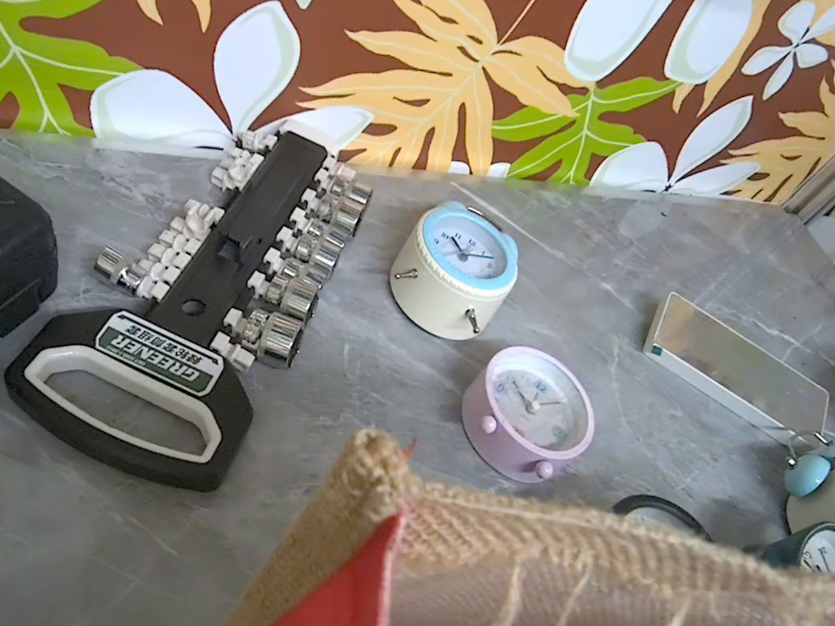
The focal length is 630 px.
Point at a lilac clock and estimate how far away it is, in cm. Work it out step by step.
Position in the image: (526, 408)
Edge pixels: (482, 371), (572, 460)
Apparent size = sqrt((572 - 482)**2 + (460 - 371)**2) = 127 px
Physical size ~ 7.9 cm
Distance = focal length * physical size / apparent size = 630 * 7.9 / 127 = 39.2 cm
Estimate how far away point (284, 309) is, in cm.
41.9
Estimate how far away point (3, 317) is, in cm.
34.3
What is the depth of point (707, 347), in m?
0.540
